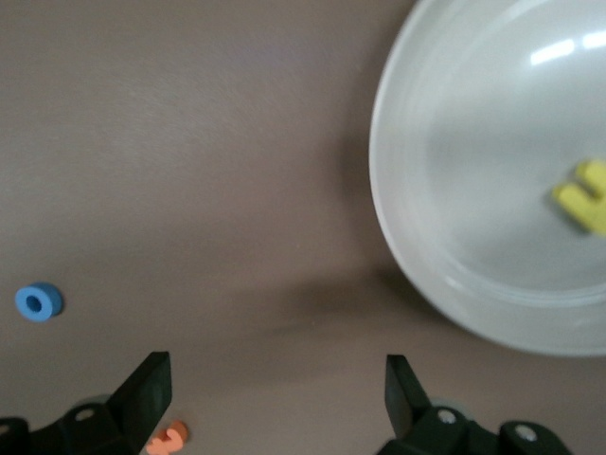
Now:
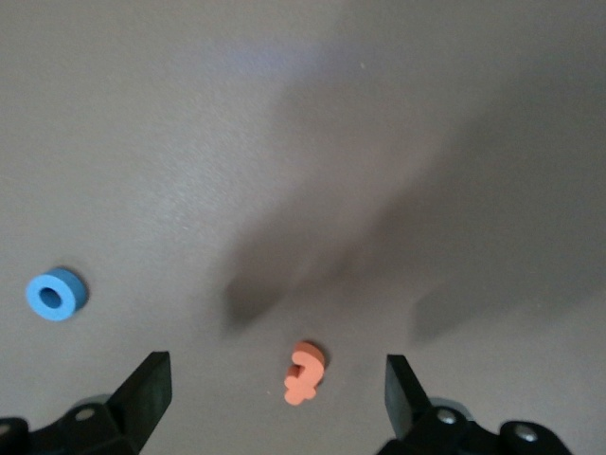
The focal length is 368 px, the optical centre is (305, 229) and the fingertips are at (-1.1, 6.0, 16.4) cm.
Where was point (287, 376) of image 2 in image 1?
[156, 437]
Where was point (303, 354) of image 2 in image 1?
[173, 431]
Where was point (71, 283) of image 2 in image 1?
[50, 293]
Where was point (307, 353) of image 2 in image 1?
[175, 430]
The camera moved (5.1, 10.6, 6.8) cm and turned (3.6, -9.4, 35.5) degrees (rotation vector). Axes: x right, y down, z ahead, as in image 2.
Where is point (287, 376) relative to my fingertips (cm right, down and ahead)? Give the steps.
Match in image 1: (156, 437)
Lens distortion: small
Corrected for the turn = (156, 437) rotated by (-3.6, 9.4, -35.5) degrees = (369, 494)
Parallax in y = 494 − 376 = 118 px
Pixels from centre = 494 − 229 = 265 px
Depth = (focal length × move down − pixels from centre × move ahead) ÷ parallax = (368 × 10.6 − 265 × 6.8) ÷ 118 = (3900.8 − 1802) ÷ 118 = 2098.8 ÷ 118 = 17.8 cm
Right of the camera = (x − centre x) × depth ÷ focal length = (287 − 305) × 17.8 ÷ 368 = -0.9 cm
Down from the camera = (y − centre y) × depth ÷ focal length = (376 − 229) × 17.8 ÷ 368 = 7.1 cm
Offset = (right, down, depth) − fingertips = (-0.9, 7.1, 17.8) − (-1.1, 6.0, 16.4) = (0.2, 1.1, 1.4) cm
Between the fingers? maybe
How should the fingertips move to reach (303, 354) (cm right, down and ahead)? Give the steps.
Match in image 1: (173, 431)
Lens distortion: small
Corrected for the turn = (173, 431) rotated by (-3.6, 9.4, -35.5) degrees = (380, 480)
Parallax in y = 480 − 354 = 126 px
Pixels from centre = 480 − 229 = 251 px
Depth = (focal length × move down − pixels from centre × move ahead) ÷ parallax = (368 × 10.6 − 251 × 6.8) ÷ 126 = (3900.8 − 1706.8) ÷ 126 = 2194 ÷ 126 = 17.4 cm
Right of the camera = (x − centre x) × depth ÷ focal length = (303 − 305) × 17.4 ÷ 368 = -0.1 cm
Down from the camera = (y − centre y) × depth ÷ focal length = (354 − 229) × 17.4 ÷ 368 = 5.9 cm
Offset = (right, down, depth) − fingertips = (-0.1, 5.9, 17.4) − (-1.1, 6.0, 16.4) = (1.0, -0.1, 1.0) cm
Between the fingers? maybe
